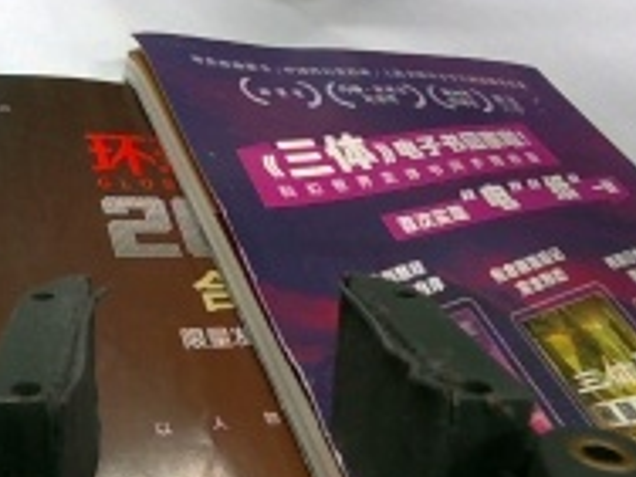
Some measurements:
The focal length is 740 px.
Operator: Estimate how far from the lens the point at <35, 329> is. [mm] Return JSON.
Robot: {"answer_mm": 82}
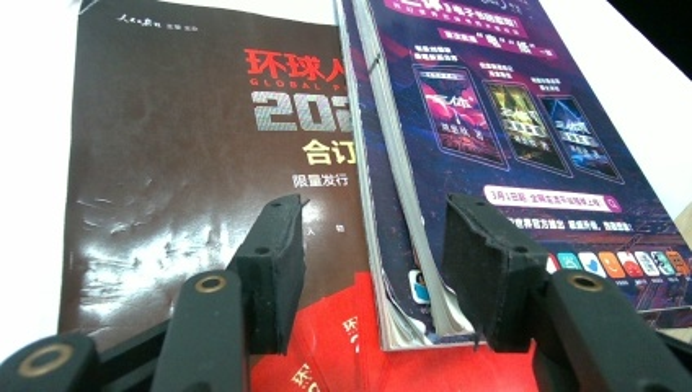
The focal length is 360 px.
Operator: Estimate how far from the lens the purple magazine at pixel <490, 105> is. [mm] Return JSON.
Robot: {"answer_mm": 199}
